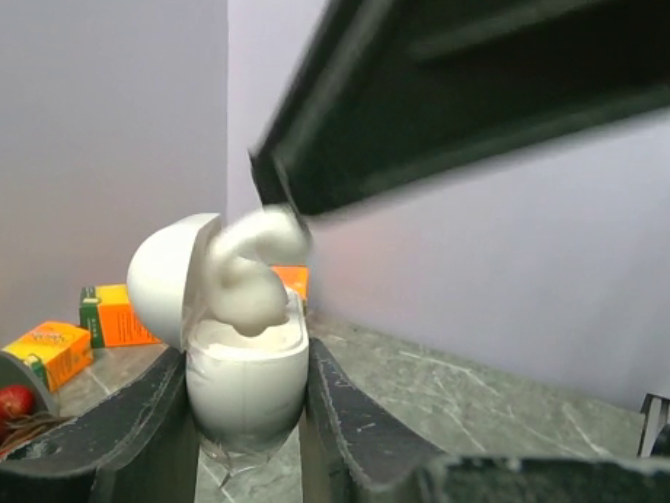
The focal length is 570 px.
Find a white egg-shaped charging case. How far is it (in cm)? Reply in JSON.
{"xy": [245, 379], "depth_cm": 10.1}
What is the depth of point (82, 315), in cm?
78.5
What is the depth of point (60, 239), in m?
0.819
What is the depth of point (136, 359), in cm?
78.4
